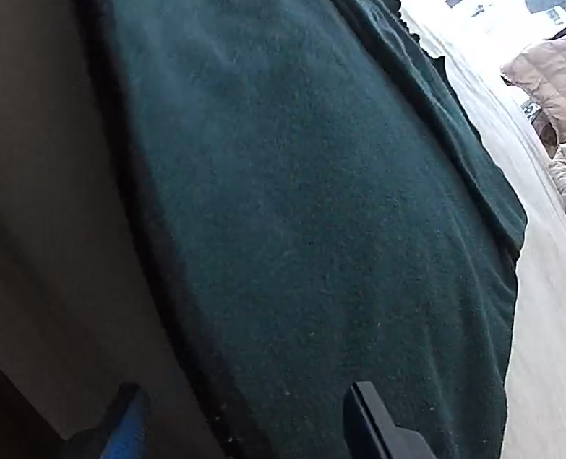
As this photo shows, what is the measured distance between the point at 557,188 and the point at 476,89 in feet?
2.667

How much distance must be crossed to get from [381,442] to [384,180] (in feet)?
0.540

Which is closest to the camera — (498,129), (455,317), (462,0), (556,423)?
(455,317)

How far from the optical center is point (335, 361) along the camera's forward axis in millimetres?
154

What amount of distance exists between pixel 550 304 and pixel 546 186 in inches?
26.62

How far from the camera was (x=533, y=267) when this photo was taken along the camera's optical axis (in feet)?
1.782

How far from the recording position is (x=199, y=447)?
12.3cm

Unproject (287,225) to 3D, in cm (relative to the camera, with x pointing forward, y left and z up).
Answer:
(16.4, -0.2, 0.1)

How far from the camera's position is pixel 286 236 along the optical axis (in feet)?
0.528

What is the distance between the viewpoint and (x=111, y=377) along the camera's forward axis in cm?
12.4

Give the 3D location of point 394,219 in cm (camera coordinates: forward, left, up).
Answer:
(22.4, -5.7, 0.6)

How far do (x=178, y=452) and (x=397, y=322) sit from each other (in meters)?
0.113

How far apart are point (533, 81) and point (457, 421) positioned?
2434 millimetres

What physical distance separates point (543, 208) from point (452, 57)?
36.6cm

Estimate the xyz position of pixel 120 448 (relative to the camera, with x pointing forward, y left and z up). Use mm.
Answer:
(85, 36, -48)

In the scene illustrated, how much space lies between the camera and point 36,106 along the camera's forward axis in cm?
12.3

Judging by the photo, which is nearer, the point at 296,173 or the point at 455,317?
the point at 296,173

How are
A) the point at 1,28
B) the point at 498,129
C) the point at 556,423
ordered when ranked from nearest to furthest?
the point at 1,28
the point at 556,423
the point at 498,129

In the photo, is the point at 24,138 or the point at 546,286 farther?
the point at 546,286

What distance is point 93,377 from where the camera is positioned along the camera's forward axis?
125mm

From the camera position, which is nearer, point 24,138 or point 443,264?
point 24,138

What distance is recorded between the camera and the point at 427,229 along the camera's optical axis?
0.249 meters

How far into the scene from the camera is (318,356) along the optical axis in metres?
0.148
